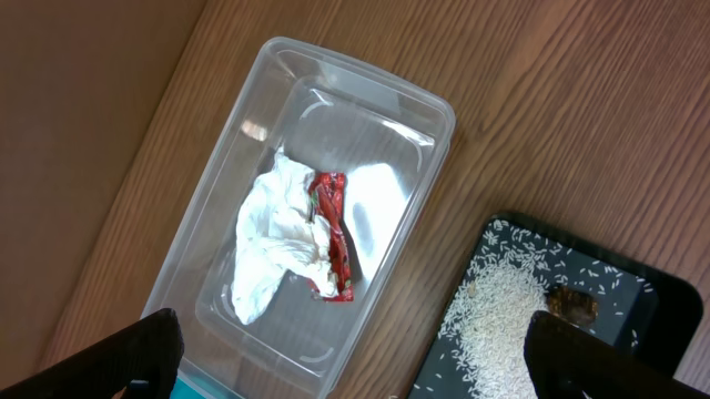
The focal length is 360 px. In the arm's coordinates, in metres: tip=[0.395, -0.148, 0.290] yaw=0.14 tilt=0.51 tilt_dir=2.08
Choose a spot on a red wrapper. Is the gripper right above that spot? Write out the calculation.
Red wrapper: at (326, 190)
Spot straight below the gripper: (407, 243)
Gap right in the image ≈ -0.085 m
Gap up in the image ≈ 0.056 m
Image right, in the arm's axes = (cos(yaw), sin(yaw)) = (cos(0.14), sin(0.14)) = (0.990, 0.140)
Image up, in the arm's axes = (-sin(yaw), cos(yaw)) = (-0.140, 0.990)
Move = gap right × image right + gap up × image up = -0.085 × (0.990, 0.140) + 0.056 × (-0.140, 0.990) = (-0.092, 0.044) m
Goal = tip + move = (0.395, -0.148) + (-0.092, 0.044) = (0.303, -0.104) m
Length of the move = √((-0.092)² + 0.044²) = 0.102 m
Lined up (within 0.02 m)? 0.102 ≥ 0.02, so no
